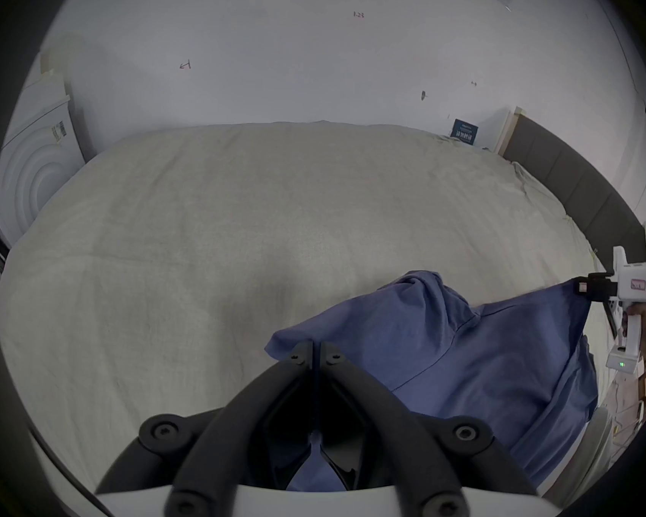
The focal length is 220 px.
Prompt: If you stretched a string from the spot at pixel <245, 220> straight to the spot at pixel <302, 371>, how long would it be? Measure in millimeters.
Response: 267 mm or so.

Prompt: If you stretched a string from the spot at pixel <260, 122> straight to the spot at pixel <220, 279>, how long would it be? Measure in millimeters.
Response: 769 mm or so.

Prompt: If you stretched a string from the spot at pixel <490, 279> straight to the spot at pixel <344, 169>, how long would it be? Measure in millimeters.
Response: 361 mm or so.

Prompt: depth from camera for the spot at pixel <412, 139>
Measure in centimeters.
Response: Estimated at 68.0 cm.

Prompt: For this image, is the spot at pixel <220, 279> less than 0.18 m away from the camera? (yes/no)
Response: no

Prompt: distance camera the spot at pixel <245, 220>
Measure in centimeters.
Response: Depth: 30.4 cm.

